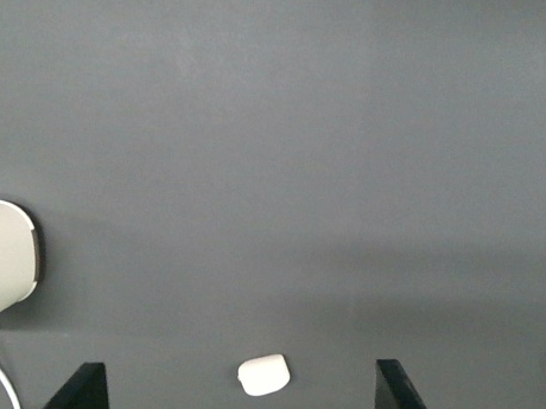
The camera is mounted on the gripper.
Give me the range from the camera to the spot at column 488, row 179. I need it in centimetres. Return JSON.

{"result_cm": 54.9}

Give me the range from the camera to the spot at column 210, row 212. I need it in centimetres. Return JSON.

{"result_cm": 57.5}

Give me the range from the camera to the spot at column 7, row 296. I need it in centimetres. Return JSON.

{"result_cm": 52.9}

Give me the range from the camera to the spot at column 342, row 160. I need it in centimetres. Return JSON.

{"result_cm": 55.5}

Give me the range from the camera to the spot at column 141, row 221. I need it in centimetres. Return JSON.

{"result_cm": 58.2}

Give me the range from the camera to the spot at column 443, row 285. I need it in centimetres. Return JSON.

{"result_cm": 57.4}

